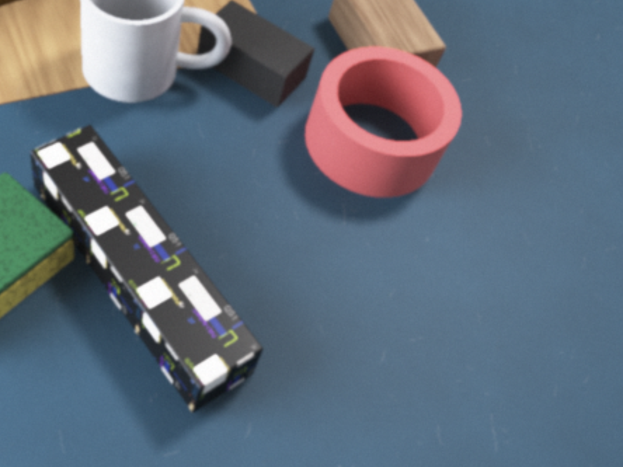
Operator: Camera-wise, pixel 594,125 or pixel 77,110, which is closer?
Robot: Pixel 77,110
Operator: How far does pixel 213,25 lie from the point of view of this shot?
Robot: 0.545 meters
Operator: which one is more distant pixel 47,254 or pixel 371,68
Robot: Pixel 371,68
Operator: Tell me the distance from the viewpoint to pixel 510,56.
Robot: 0.685 meters
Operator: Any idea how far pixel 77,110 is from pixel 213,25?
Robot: 0.115 meters
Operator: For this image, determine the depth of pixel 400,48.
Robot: 0.608 meters
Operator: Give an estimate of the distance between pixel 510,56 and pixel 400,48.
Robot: 0.125 meters
